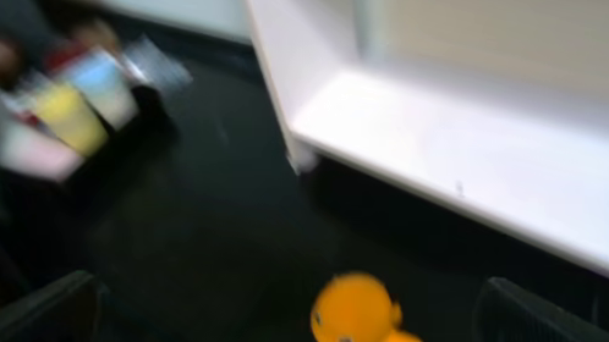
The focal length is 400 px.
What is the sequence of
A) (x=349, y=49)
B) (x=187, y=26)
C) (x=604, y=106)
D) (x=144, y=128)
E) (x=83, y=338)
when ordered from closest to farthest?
(x=83, y=338), (x=604, y=106), (x=349, y=49), (x=144, y=128), (x=187, y=26)

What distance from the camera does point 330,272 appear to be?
1.552ft

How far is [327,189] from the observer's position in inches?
22.02

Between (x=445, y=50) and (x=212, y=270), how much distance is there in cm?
40.8

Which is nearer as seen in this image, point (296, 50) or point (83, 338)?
point (83, 338)

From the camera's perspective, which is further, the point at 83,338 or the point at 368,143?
the point at 368,143

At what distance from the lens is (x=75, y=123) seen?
0.679 meters

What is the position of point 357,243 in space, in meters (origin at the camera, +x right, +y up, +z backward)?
(0.064, -0.089, -0.493)

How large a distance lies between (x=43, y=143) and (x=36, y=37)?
57.6 centimetres

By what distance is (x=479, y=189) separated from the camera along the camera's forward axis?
39.8 cm

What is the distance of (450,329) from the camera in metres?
0.412

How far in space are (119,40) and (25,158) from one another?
45.6 cm

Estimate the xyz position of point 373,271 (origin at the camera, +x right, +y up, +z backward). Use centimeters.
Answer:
(7.9, -11.7, -46.6)

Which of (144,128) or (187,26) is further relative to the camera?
(187,26)

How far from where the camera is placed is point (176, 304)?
1.554 feet

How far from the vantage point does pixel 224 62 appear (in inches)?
33.26

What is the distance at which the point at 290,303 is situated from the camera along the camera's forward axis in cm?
45.4

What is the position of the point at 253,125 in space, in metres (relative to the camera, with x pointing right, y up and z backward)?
(-0.089, 0.079, -0.685)

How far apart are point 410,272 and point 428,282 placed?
0.022m

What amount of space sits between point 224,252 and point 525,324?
46.6cm

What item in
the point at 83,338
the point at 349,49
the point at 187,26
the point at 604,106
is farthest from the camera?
the point at 187,26

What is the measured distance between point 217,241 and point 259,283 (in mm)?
94

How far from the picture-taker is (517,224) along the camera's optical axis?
1.214ft
